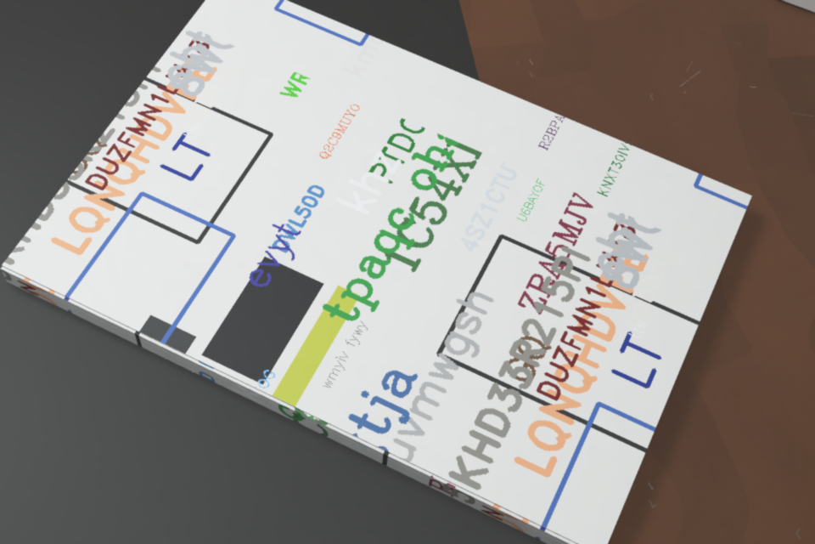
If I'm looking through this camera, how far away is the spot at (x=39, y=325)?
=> Around 45.6 centimeters
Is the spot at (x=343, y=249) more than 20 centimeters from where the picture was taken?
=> Yes
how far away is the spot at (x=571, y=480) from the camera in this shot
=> Around 42.7 centimeters
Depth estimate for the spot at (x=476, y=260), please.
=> Around 46.8 centimeters
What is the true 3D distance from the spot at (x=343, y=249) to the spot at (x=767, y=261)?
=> Around 16.7 centimeters
